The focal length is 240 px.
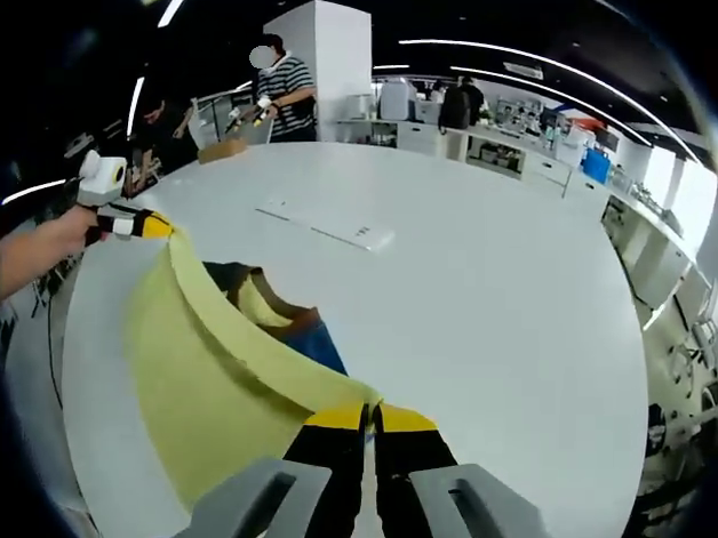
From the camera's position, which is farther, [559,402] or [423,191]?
[423,191]

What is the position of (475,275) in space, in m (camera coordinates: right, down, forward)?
(0.141, 0.007, 0.272)

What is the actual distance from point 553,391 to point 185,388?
0.337 m

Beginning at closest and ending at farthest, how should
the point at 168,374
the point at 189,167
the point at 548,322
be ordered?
the point at 168,374 < the point at 548,322 < the point at 189,167

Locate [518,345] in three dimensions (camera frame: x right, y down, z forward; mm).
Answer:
(157, 72, 192)

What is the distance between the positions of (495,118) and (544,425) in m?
5.760

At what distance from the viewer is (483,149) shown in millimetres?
3690

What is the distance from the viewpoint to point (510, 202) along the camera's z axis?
0.454 meters

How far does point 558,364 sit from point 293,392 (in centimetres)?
24.5

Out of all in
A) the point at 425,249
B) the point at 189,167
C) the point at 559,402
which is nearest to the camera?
the point at 559,402

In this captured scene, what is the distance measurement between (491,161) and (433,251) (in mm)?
4577

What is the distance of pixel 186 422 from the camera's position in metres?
0.135

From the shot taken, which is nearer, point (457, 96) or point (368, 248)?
point (368, 248)

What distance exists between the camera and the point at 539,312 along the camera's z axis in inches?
8.68

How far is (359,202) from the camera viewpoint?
17.15 inches

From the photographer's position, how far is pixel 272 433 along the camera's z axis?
0.136 m

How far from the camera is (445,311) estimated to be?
0.233 meters

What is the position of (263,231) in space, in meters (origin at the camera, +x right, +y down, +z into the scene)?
(-0.157, -0.064, 0.375)

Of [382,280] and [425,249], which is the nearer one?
[382,280]

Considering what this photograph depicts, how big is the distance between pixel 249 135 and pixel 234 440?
65.46 inches

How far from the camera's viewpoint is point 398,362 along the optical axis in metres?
0.192

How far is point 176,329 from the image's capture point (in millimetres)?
203

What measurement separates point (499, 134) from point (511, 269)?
2474mm
